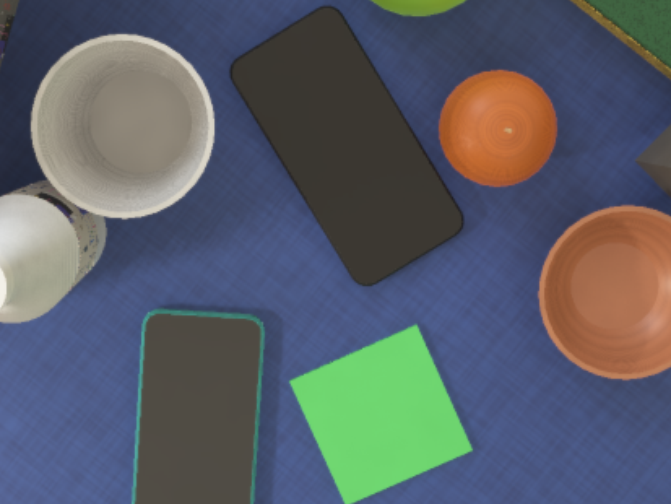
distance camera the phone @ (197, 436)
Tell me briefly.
81.8 cm, roughly.
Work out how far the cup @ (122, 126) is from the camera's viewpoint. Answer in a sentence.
It's roughly 80.1 cm from the lens.
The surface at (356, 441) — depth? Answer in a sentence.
It's roughly 82.9 cm from the lens.
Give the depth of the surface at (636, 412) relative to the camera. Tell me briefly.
83.7 cm.
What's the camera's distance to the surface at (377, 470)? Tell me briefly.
Depth: 83.1 cm.
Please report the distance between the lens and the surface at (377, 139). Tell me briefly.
Close to 80.4 cm.
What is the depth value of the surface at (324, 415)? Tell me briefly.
82.6 cm from the camera.
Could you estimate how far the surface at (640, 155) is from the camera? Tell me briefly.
81.7 cm.
